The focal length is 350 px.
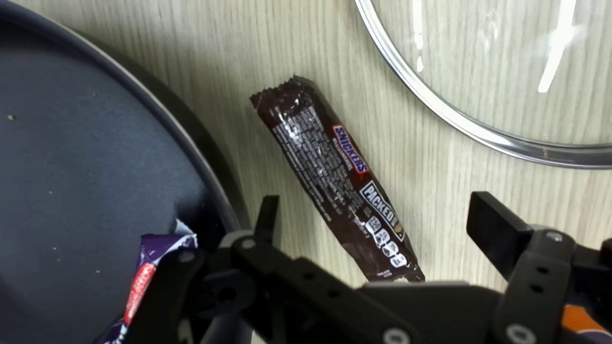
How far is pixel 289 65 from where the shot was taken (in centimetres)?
19.1

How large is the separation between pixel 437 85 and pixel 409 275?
10.7 cm

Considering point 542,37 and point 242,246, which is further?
point 542,37

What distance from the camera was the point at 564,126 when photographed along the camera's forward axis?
0.191m

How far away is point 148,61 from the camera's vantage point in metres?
0.196

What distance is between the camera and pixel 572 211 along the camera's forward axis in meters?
0.204

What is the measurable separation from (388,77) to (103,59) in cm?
13.5

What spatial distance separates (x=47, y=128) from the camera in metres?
0.206

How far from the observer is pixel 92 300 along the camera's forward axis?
237 millimetres

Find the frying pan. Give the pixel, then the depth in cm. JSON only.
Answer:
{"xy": [86, 157], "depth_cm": 21.0}

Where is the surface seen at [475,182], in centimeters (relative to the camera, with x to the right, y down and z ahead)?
(9.6, 0.8, 20.3)

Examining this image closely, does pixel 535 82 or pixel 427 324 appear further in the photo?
pixel 535 82

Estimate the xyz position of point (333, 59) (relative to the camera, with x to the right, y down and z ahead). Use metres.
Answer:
(0.013, -0.059, 0.189)

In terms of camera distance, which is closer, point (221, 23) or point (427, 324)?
point (427, 324)

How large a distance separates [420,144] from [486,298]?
0.122m

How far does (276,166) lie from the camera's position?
8.18 inches

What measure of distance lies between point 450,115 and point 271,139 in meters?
0.099

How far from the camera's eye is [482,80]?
0.613ft
